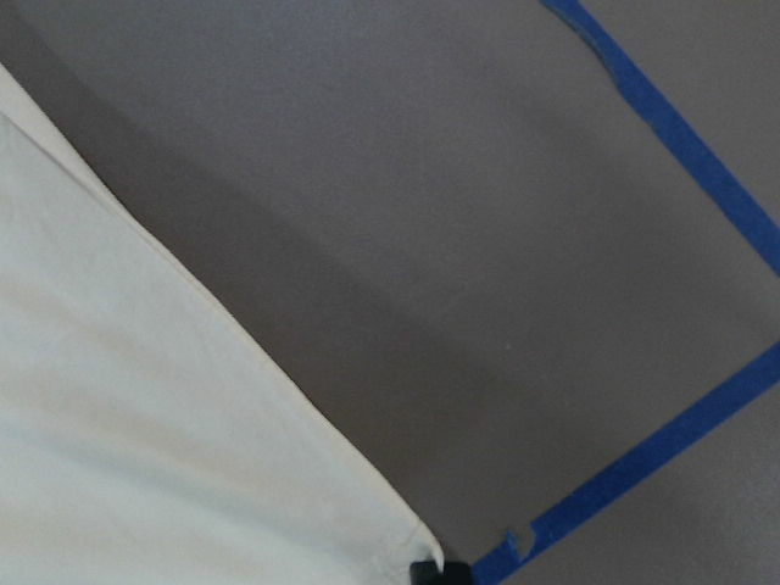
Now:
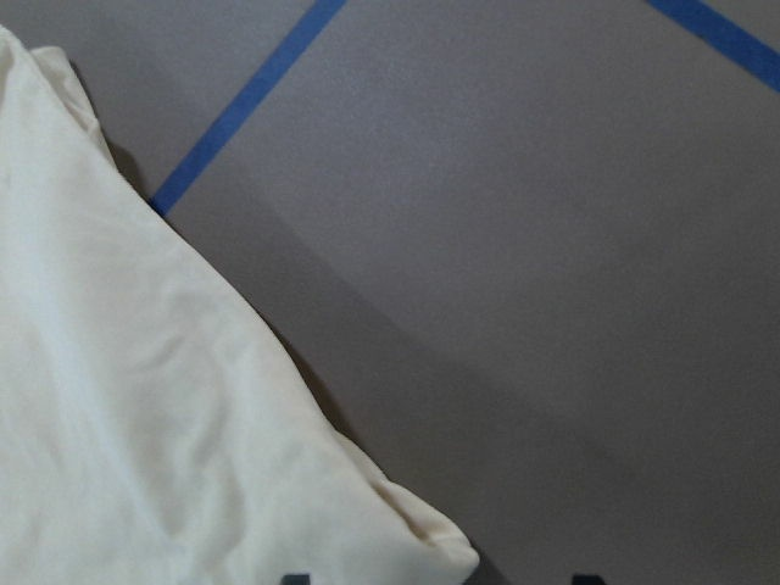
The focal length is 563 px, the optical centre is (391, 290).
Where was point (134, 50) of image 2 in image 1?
out of view
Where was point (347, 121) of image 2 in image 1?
out of view
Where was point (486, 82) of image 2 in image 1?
out of view
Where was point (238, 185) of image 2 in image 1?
out of view
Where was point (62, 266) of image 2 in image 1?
out of view
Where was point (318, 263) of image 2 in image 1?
out of view
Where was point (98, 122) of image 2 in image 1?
out of view
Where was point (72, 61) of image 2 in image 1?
out of view
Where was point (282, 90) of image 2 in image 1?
out of view
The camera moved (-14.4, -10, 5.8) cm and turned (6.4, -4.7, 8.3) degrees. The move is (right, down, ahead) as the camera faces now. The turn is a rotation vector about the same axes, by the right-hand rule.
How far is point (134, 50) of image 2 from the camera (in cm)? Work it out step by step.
Match in image 1: out of view, so can't triangulate
Depth by eye ≈ 23.2 cm
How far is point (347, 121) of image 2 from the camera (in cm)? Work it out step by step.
Match in image 1: out of view, so can't triangulate
Depth by eye ≈ 20.6 cm
